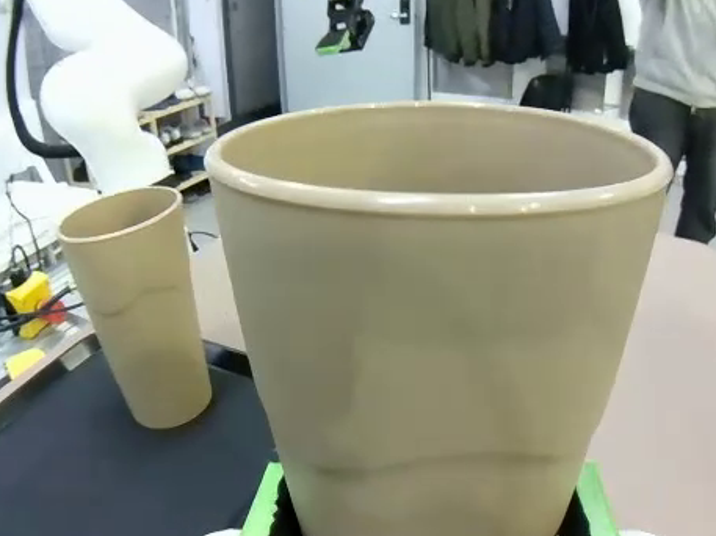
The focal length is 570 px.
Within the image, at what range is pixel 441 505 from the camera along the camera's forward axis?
0.089 metres

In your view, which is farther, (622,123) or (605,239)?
(622,123)

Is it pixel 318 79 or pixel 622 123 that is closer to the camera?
pixel 622 123

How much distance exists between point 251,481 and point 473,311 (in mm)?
318

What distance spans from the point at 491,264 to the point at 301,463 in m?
0.055

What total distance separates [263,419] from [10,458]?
0.211 meters

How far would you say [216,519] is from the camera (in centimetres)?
31.9

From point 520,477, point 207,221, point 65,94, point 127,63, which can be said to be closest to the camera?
point 520,477

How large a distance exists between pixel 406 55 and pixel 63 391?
156.57 inches

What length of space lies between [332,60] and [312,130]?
14.594 ft

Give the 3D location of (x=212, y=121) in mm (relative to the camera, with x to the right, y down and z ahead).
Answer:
(-992, -995, 3705)

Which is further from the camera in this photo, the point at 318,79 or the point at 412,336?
the point at 318,79

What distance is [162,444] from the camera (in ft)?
1.250

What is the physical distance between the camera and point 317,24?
4.181 m

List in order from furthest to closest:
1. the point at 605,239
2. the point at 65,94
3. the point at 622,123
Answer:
the point at 622,123 > the point at 65,94 > the point at 605,239

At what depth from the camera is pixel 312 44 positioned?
428.2cm

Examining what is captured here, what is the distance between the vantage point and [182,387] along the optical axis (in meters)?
0.387

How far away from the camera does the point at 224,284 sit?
591mm

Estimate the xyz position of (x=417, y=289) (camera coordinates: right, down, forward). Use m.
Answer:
(0.007, 0.003, 0.068)

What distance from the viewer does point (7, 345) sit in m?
0.784

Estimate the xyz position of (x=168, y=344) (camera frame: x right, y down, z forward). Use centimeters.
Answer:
(-12.7, 4.8, 36.4)

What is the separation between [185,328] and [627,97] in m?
3.942

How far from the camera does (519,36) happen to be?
3360 mm
